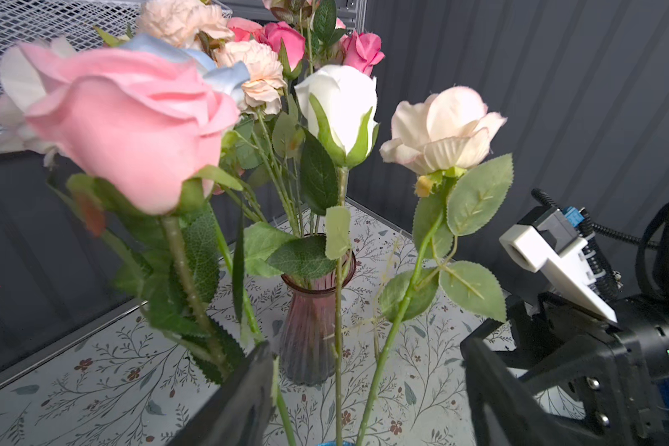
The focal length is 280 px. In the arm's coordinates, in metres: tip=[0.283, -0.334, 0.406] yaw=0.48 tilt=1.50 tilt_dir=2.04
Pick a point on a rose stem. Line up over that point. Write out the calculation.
Rose stem: at (437, 224)
Where the gripper would land: below the picture
Error right in the picture ~ 0.053 m
Error up in the picture ~ 0.103 m
Picture right, in the arm's axes = (cos(yaw), sin(yaw)) = (cos(0.48), sin(0.48)) = (0.887, 0.462)
Picture up, in the arm's axes = (-sin(yaw), cos(yaw)) = (-0.462, 0.887)
Move = error right * picture right + error up * picture up = 0.053 * (0.887, 0.462) + 0.103 * (-0.462, 0.887) = (-0.001, 0.116) m
Goal = tip + move = (0.283, -0.334) + (-0.001, 0.116) = (0.282, -0.218) m
Distance to move = sqrt((-0.001)**2 + 0.116**2) = 0.116 m
Lined up before moving (within 0.02 m)? 0.116 >= 0.02, so no
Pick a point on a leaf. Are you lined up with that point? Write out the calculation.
Leaf: at (482, 187)
Where the gripper would land: below the picture
Error right in the picture ~ 0.079 m
Error up in the picture ~ 0.110 m
Picture right, in the arm's axes = (cos(yaw), sin(yaw)) = (cos(0.48), sin(0.48)) = (0.887, 0.462)
Picture up, in the arm's axes = (-sin(yaw), cos(yaw)) = (-0.462, 0.887)
Move = error right * picture right + error up * picture up = 0.079 * (0.887, 0.462) + 0.110 * (-0.462, 0.887) = (0.019, 0.134) m
Goal = tip + move = (0.283, -0.334) + (0.019, 0.134) = (0.302, -0.200) m
Distance to move = sqrt(0.019**2 + 0.134**2) = 0.135 m
Lined up (within 0.02 m)? 0.135 >= 0.02, so no
